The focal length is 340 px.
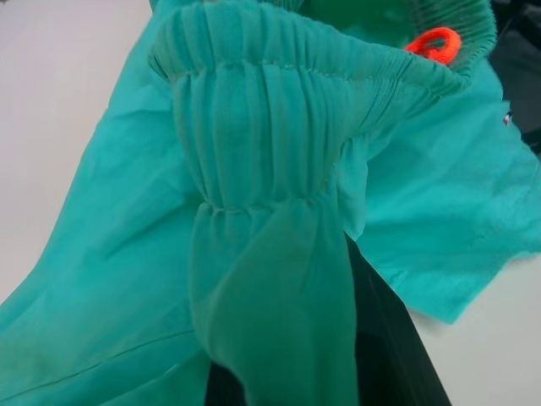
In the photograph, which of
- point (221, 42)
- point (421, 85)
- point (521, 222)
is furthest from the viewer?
point (521, 222)

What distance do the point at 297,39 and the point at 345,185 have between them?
33 mm

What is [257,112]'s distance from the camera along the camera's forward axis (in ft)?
0.20

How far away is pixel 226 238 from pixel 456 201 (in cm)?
13.1

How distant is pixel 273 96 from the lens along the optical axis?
6.2 centimetres

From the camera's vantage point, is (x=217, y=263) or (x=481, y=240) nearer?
(x=217, y=263)

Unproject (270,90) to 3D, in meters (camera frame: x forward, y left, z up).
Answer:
(0.062, 0.000, 0.021)

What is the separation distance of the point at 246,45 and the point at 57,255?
0.464 feet

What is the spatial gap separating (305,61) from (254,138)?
0.02m

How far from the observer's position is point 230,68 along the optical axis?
6.1 cm

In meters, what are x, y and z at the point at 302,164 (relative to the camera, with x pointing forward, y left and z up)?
(0.066, -0.006, 0.008)

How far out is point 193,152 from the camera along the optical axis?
64 mm

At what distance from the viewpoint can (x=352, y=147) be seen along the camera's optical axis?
8.3cm

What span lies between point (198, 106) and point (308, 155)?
2.3cm

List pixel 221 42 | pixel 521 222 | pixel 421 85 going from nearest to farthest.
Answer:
pixel 221 42, pixel 421 85, pixel 521 222

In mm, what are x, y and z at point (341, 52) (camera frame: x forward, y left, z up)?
(69, -14, 32)

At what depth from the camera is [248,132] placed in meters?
0.06

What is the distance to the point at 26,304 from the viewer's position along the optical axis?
0.15 m

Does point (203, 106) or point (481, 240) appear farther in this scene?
point (481, 240)

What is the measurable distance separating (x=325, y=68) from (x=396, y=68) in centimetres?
2.5

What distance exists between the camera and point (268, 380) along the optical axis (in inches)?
2.48

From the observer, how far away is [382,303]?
65 millimetres
